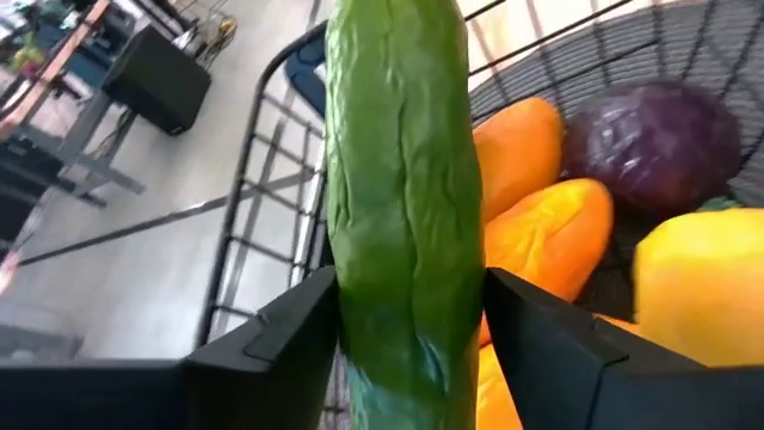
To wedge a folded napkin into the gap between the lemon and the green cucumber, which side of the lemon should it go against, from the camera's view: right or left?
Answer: Left.
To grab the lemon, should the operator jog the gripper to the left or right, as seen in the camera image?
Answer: Right.
